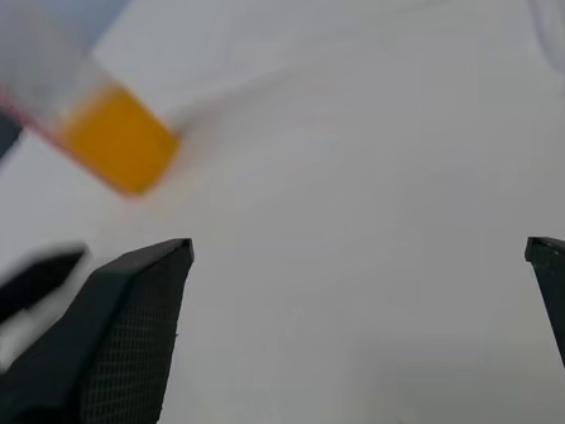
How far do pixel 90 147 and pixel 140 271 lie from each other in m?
0.268

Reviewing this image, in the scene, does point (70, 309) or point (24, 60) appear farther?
point (24, 60)

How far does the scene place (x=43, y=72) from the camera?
11.59 inches

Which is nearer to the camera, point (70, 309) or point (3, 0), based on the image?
point (70, 309)

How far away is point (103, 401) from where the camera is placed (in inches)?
2.47

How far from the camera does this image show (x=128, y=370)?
0.070m

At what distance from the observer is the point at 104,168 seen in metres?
0.330

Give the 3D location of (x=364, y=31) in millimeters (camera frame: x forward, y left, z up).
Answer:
(313, -52, 115)

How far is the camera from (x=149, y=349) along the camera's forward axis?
79mm

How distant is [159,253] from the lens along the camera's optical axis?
8.9cm

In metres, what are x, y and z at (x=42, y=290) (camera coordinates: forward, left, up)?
(0.304, 0.143, -0.047)

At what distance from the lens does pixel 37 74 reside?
292mm

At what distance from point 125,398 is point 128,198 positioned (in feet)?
0.978

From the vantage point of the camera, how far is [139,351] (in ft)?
0.245

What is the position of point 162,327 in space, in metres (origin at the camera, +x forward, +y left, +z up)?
(0.087, 0.020, -0.020)

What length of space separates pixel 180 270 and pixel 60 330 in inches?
1.34

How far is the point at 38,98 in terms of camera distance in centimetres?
29.7

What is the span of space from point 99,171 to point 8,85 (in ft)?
0.243

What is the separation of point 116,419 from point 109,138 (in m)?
0.285
